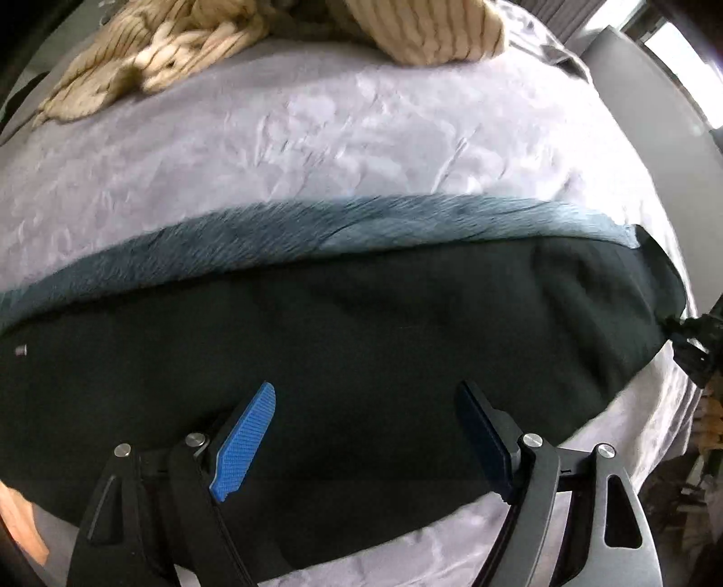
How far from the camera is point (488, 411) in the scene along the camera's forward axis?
86 millimetres

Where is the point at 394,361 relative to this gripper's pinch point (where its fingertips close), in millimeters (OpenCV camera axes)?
(16, -6, 14)

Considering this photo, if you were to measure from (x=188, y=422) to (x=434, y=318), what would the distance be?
14.7 centimetres

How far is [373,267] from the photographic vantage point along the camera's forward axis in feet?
0.512

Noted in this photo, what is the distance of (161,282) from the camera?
0.125 metres

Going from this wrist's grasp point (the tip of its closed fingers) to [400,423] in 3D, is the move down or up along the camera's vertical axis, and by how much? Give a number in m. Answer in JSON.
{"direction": "down", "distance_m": 0.026}

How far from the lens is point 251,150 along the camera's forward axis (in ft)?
0.529

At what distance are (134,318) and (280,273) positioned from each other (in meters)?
0.092

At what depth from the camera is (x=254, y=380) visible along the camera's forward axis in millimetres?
130

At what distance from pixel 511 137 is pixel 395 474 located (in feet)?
0.904

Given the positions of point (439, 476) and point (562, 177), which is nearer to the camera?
point (439, 476)

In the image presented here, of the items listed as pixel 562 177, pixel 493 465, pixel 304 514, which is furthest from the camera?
pixel 562 177

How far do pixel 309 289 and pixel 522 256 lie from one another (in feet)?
0.479

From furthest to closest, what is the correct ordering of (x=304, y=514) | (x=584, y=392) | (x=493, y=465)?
1. (x=584, y=392)
2. (x=304, y=514)
3. (x=493, y=465)

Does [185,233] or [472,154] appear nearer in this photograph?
[185,233]

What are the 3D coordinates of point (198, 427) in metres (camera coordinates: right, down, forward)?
(-0.085, 0.061, 0.115)

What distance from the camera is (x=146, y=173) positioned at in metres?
0.144

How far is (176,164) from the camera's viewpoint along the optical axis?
5.88 inches

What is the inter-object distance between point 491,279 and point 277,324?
133mm

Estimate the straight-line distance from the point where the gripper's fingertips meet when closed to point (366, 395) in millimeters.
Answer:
13

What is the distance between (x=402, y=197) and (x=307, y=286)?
0.082 m

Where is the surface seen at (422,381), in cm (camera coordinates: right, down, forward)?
(3.2, 3.9, 14.4)

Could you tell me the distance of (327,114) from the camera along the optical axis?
0.178m

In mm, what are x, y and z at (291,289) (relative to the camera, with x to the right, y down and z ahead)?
(-38, -10, 145)

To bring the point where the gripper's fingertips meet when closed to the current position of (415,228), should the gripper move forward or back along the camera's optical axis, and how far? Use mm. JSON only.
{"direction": "forward", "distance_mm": 26}

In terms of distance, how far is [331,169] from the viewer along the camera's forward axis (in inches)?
6.45
